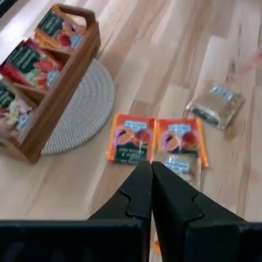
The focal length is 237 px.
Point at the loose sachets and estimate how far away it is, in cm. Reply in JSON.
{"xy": [132, 138], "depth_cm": 33.4}
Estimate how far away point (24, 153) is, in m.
0.284
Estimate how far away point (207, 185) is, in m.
0.305
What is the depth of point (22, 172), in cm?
31.2
